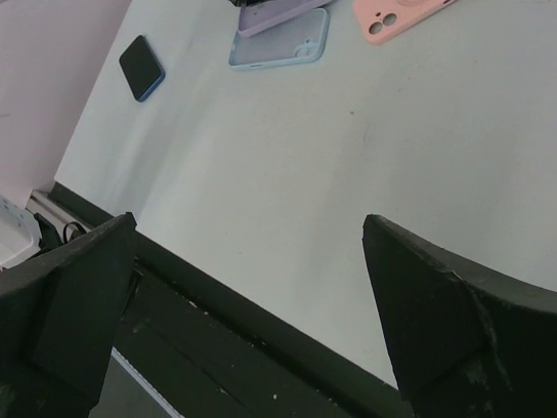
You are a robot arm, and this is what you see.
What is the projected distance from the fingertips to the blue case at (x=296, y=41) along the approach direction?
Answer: That'd be 399 mm.
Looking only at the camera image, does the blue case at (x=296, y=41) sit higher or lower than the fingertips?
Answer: In the camera image, the blue case at (x=296, y=41) appears higher than the fingertips.
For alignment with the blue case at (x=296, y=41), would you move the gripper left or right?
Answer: Right, no doubt.
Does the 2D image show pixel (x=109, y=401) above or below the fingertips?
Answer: Pixel (x=109, y=401) appears below the fingertips in the 2D image.
